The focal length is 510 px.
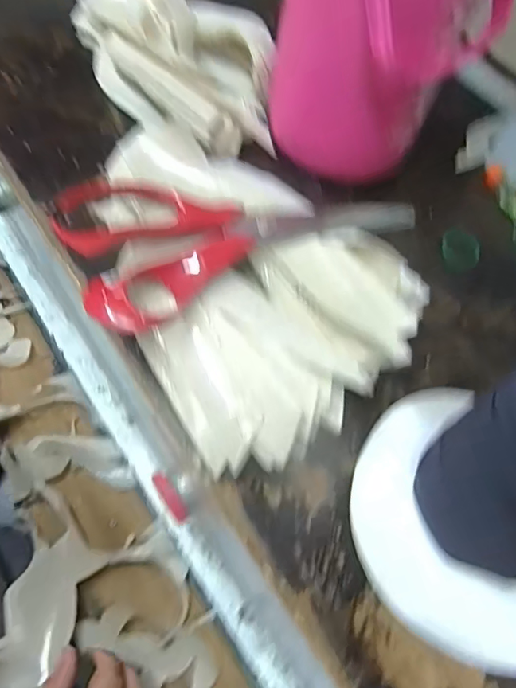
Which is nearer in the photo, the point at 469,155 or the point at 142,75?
the point at 142,75

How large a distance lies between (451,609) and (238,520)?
10.9 centimetres

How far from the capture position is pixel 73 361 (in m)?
0.534

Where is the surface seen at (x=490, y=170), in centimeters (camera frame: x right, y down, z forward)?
(18.7, -13.9, 41.3)

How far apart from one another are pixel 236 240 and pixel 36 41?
1.040 feet

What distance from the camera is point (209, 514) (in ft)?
1.491

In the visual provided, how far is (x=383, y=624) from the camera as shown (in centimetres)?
24.2

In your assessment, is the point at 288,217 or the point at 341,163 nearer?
the point at 288,217

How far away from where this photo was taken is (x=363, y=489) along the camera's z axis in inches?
10.63

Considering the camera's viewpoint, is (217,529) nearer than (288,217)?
No

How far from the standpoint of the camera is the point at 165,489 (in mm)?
352

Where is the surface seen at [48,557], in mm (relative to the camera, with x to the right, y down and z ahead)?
(-206, 210, 506)

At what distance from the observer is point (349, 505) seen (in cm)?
26.7

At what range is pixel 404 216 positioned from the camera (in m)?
0.323

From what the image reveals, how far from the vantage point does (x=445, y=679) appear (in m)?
0.233

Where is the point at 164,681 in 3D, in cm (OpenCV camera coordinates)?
(-8.6, 31.0, 47.3)

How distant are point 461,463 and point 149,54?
349mm

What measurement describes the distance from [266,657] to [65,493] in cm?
28.0

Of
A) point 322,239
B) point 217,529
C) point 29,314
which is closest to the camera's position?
point 322,239

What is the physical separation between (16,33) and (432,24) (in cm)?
35.9

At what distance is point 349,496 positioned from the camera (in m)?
0.269

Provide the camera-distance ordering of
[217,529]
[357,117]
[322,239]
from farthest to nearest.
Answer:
[217,529]
[357,117]
[322,239]

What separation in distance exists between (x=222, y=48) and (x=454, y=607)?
0.415m
